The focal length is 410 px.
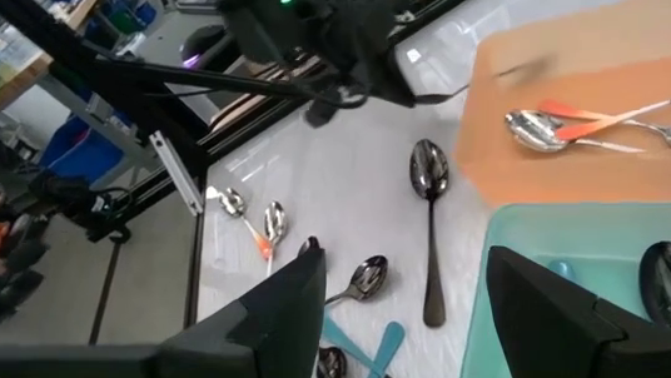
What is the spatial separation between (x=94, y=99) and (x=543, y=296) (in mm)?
2493

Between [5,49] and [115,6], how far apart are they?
1.219 meters

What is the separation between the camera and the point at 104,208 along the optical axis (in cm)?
80.5

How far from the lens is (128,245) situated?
2.555m

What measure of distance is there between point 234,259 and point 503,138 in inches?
14.63

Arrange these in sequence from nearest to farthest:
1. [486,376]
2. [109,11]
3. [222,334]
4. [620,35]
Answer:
[222,334]
[486,376]
[620,35]
[109,11]

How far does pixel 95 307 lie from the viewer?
2.304 metres

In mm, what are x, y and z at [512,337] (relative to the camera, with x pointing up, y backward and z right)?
(-33, -88, 40)

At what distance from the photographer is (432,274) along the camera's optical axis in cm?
37.3

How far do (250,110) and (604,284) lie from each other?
0.618m

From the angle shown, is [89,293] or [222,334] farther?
[89,293]

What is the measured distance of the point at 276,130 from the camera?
2.311ft

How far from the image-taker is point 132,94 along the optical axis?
63.9cm

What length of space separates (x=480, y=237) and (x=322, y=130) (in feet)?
1.072

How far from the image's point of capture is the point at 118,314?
2121 mm

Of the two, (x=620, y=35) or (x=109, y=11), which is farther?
(x=109, y=11)

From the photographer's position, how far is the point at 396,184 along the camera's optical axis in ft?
1.556

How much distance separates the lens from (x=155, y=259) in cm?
225.0

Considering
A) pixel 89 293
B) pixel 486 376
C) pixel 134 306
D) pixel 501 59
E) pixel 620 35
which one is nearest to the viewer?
pixel 486 376

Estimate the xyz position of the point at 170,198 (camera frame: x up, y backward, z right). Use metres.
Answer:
(-0.018, -0.769, -0.301)

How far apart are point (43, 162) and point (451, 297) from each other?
2658mm

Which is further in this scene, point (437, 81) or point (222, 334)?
point (437, 81)

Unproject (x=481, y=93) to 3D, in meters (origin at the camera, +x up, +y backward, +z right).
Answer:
(0.103, -0.430, 0.158)
